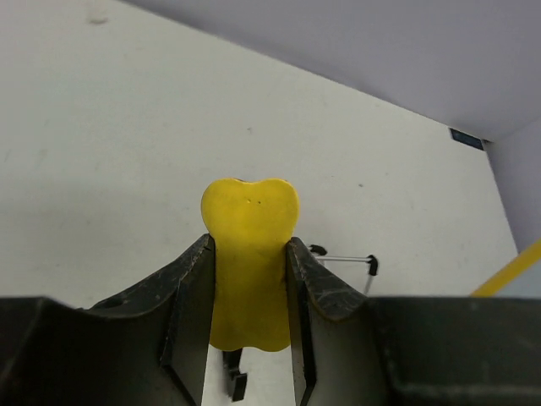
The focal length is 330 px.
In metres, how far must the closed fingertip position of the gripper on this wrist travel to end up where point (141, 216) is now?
0.279

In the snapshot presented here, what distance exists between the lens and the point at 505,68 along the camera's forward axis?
60.6 centimetres

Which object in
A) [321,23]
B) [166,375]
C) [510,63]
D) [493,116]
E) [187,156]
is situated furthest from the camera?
[493,116]

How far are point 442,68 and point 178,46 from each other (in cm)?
47.3

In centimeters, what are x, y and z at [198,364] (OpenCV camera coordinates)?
(-2.1, 5.1, 10.7)

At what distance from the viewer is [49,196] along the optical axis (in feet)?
1.175

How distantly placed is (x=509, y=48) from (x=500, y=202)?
12.39 inches

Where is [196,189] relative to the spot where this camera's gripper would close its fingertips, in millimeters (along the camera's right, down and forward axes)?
(-83, -39, 284)

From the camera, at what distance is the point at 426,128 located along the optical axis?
0.705 meters

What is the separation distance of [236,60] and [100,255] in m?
0.377

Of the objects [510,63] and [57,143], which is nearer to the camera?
[57,143]

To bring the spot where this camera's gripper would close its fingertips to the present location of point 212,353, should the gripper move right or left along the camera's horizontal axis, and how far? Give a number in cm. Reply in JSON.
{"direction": "left", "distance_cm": 5.1}

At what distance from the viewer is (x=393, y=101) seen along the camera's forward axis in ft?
2.273

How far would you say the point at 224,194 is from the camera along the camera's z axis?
0.136 m

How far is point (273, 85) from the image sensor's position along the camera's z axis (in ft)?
1.848

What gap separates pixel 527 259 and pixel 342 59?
1.726 ft

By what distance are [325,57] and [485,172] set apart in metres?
0.454

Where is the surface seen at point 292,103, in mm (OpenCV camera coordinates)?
(48, -175, 564)

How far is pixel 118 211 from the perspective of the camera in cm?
38.2

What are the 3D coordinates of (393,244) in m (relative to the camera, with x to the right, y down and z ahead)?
(0.210, 0.063, 0.537)

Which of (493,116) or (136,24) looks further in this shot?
(493,116)

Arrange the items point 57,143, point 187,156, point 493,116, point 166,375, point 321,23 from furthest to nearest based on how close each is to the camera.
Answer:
point 493,116 → point 321,23 → point 187,156 → point 57,143 → point 166,375

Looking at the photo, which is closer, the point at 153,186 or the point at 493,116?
the point at 153,186

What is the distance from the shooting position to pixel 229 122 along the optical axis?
0.497 m

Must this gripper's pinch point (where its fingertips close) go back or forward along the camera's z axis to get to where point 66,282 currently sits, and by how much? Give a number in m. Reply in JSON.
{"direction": "forward", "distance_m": 0.185}

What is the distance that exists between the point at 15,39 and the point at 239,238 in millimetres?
463

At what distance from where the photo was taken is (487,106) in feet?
2.287
